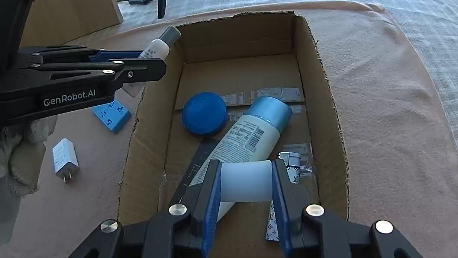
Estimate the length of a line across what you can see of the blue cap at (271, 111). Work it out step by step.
Real size: about 4.0 cm
Opposite edges: (253, 102), (288, 120)
Size in pixels = sqrt((288 - 253)^2 + (120 - 102)^2) = 39 px
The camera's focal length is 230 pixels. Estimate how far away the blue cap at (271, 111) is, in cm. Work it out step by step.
Distance = focal length * real size / size in pixels = 230 * 4.0 / 39 = 23.6 cm
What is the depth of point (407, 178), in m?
0.186
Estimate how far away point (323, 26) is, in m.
0.325
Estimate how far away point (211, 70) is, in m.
0.294
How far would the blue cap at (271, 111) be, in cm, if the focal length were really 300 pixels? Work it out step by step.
Distance = focal length * real size / size in pixels = 300 * 4.0 / 39 = 30.8 cm
